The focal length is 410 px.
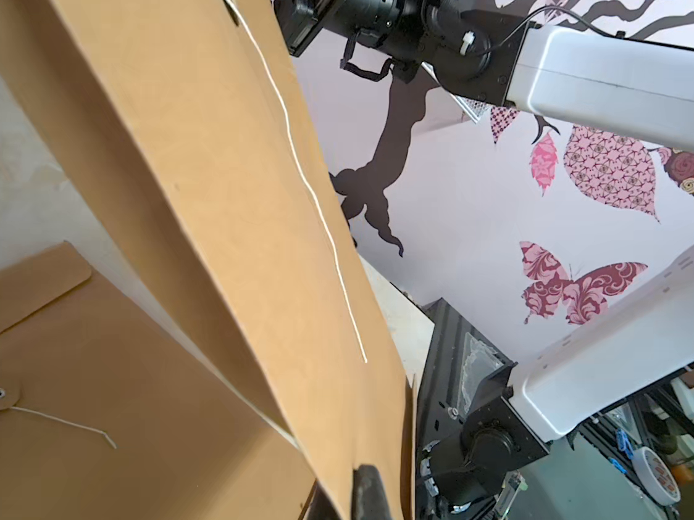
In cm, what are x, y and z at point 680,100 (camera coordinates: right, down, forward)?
(21.5, -9.7, 26.9)

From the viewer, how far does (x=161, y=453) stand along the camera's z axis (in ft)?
1.03

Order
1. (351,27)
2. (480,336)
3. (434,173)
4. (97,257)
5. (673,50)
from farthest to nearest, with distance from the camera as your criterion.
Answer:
(480,336) > (434,173) > (97,257) > (351,27) > (673,50)

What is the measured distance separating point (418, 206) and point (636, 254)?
12.56 inches

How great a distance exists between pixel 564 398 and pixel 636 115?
0.21 meters

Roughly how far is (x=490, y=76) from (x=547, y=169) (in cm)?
33.2

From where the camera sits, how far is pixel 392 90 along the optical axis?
61.2 cm

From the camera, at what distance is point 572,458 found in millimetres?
650

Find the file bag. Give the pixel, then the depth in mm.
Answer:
(194, 161), 68 mm

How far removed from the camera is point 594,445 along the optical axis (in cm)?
72.4

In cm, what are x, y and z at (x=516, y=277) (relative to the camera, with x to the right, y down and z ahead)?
(27.4, 2.7, 67.4)

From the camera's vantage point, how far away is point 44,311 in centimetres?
32.5

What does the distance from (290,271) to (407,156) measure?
0.59 metres

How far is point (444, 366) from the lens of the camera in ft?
1.98

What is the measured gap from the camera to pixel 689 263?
0.30m

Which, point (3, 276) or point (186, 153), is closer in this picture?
point (186, 153)

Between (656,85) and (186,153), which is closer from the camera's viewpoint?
(186,153)

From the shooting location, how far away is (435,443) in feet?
1.55
